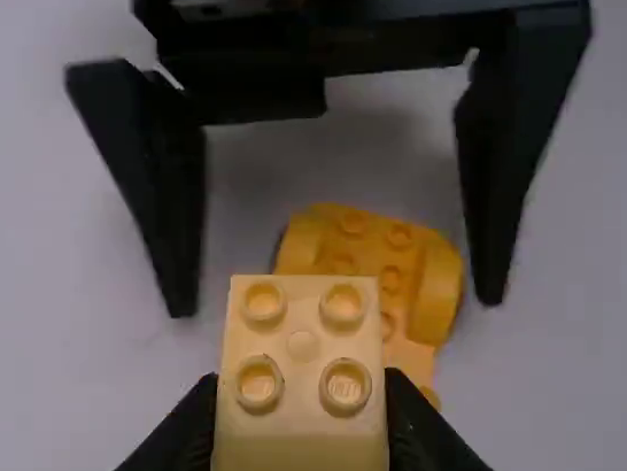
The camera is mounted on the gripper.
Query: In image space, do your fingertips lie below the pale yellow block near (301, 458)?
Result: No.
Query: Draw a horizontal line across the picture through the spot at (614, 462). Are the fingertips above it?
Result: Yes.
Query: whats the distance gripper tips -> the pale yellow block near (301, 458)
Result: 1.7 centimeters.
